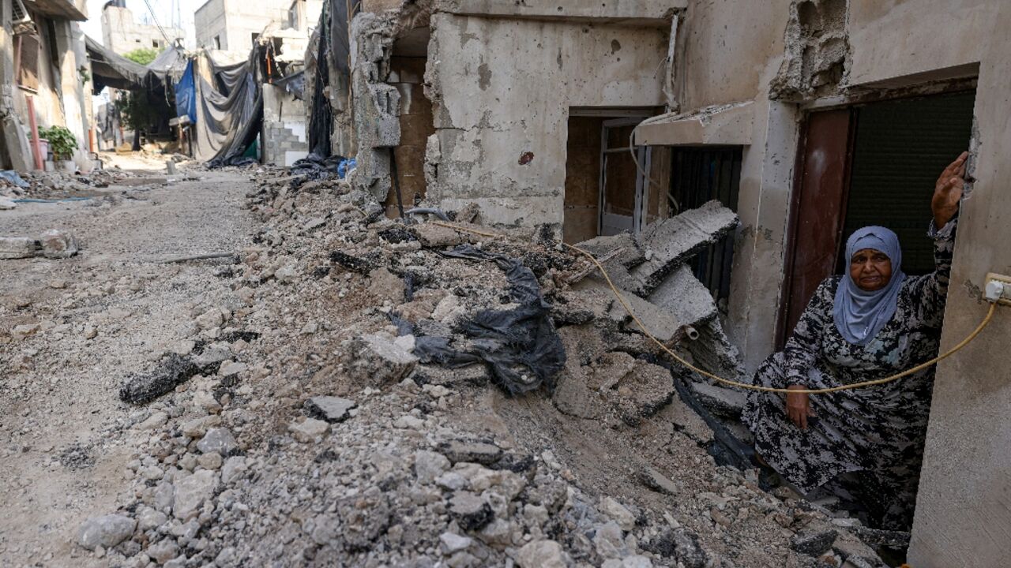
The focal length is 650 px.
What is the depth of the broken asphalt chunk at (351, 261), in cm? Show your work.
Edge pixels: (329, 254), (372, 269)
Real size ≈ 32.0 cm
Size in the image = √((372 - 329)² + (269 - 254)²) = 46 px
Depth = focal length × real size / size in the image = 650 × 32.0 / 46 = 452.2 cm
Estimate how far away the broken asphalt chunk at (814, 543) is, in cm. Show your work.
Edge pixels: (790, 545), (838, 535)
Real size ≈ 24.0 cm
Size in the image = √((838 - 790)² + (545 - 535)²) = 49 px
Depth = focal length × real size / size in the image = 650 × 24.0 / 49 = 318.4 cm
